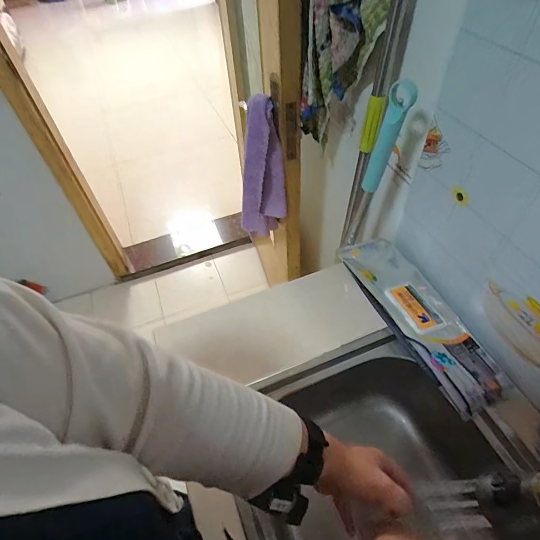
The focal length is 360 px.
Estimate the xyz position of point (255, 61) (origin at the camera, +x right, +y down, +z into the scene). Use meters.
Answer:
(-0.039, -0.548, 0.950)

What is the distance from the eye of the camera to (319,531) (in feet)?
2.195

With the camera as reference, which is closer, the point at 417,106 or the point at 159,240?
the point at 417,106

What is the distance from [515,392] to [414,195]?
13.77 inches

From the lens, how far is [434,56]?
488 mm

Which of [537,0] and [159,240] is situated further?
[159,240]

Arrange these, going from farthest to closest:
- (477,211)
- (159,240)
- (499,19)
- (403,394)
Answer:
(159,240)
(403,394)
(477,211)
(499,19)

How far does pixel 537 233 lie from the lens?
435mm

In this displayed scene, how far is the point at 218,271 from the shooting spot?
1.931 metres

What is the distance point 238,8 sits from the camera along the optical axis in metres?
0.919

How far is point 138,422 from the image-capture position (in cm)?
28.8

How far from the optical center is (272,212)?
89.2cm

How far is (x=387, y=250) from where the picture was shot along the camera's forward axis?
2.335 ft

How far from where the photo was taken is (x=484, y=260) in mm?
529

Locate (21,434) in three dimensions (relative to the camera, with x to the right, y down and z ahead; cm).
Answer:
(-13.0, 8.6, 18.8)

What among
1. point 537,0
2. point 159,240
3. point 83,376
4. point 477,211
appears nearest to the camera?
point 83,376

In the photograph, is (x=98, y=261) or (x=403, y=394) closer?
(x=403, y=394)

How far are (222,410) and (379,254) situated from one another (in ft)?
1.614

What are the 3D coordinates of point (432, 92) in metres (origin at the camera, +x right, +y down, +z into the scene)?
(0.231, -0.253, 0.516)

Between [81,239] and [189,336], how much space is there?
171.3 cm

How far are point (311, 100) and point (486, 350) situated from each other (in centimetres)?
51.6

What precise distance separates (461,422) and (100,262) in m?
1.931

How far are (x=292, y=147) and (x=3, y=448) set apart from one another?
688 mm
